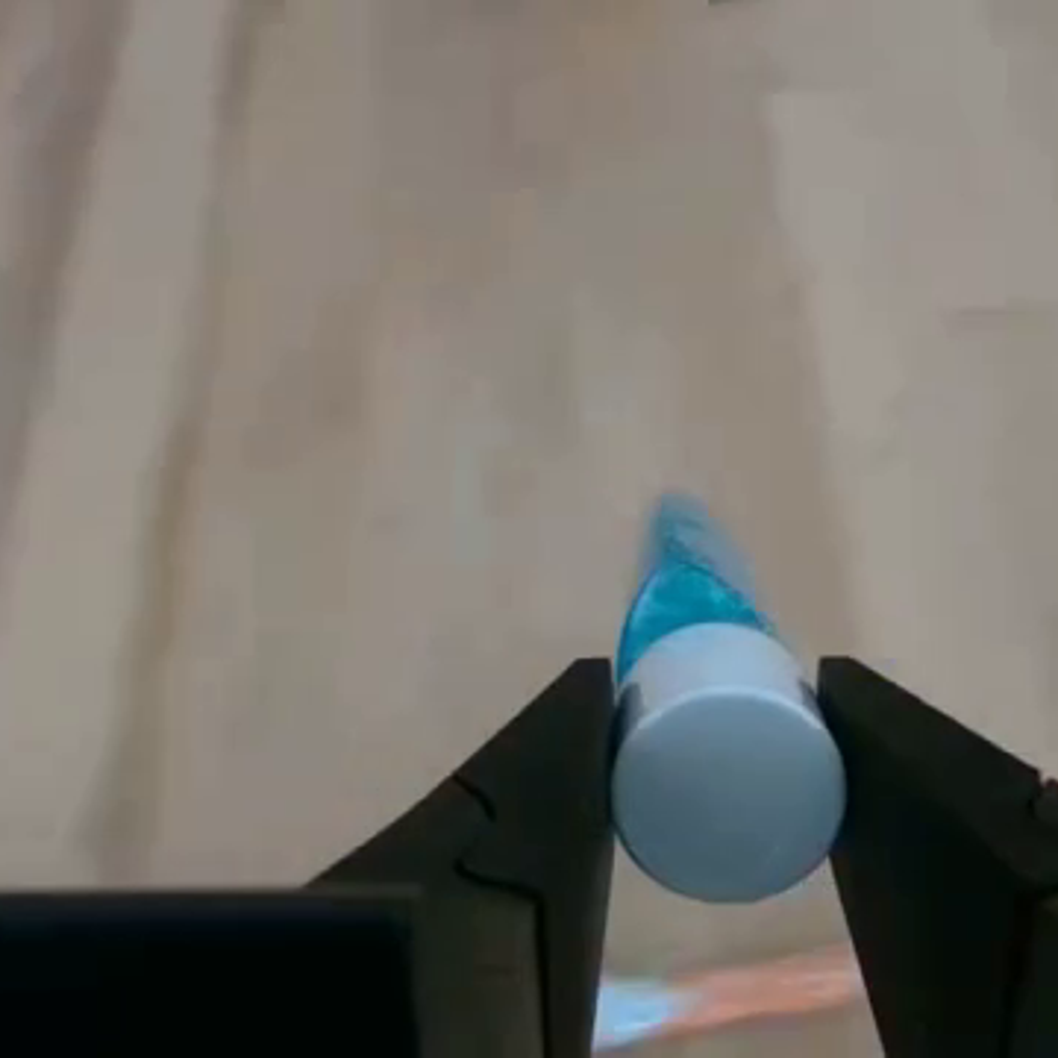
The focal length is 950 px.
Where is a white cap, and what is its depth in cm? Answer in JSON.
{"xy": [727, 765], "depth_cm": 8.6}
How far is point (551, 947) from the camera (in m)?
0.06
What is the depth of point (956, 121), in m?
0.34
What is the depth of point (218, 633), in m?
0.25
